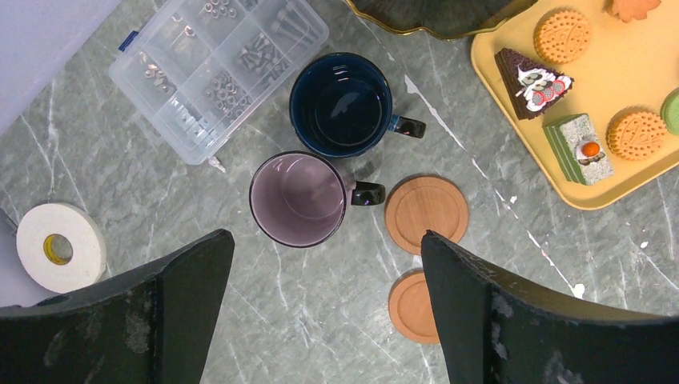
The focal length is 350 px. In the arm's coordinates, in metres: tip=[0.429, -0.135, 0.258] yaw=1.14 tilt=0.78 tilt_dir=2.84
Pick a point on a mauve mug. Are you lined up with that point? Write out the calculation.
Mauve mug: at (298, 201)
Spot straight below the gripper: (356, 192)
Error right in the image ≈ -0.071 m
Error up in the image ≈ -0.020 m
Image right, in the arm's axes = (cos(yaw), sin(yaw)) = (cos(1.14), sin(1.14)) = (0.418, 0.909)
Image up, in the arm's axes = (-sin(yaw), cos(yaw)) = (-0.909, 0.418)
Move = error right × image right + error up × image up = -0.071 × (0.418, 0.909) + (-0.020) × (-0.909, 0.418) = (-0.011, -0.073) m
Target = tip + move = (0.429, -0.135) + (-0.011, -0.073) = (0.418, -0.208) m
Length of the move = √((-0.011)² + (-0.073)²) = 0.074 m
Lined up (within 0.02 m)? 0.074 ≥ 0.02, so no
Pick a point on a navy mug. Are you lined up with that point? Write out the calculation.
Navy mug: at (339, 103)
Spot straight below the gripper: (356, 192)
Error right in the image ≈ -0.024 m
Error up in the image ≈ 0.089 m
Image right, in the arm's axes = (cos(yaw), sin(yaw)) = (cos(1.14), sin(1.14)) = (0.418, 0.909)
Image up, in the arm's axes = (-sin(yaw), cos(yaw)) = (-0.909, 0.418)
Move = error right × image right + error up × image up = -0.024 × (0.418, 0.909) + 0.089 × (-0.909, 0.418) = (-0.091, 0.015) m
Target = tip + move = (0.429, -0.135) + (-0.091, 0.015) = (0.338, -0.120) m
Length of the move = √((-0.091)² + 0.015²) = 0.092 m
Lined up (within 0.02 m)? 0.092 ≥ 0.02, so no
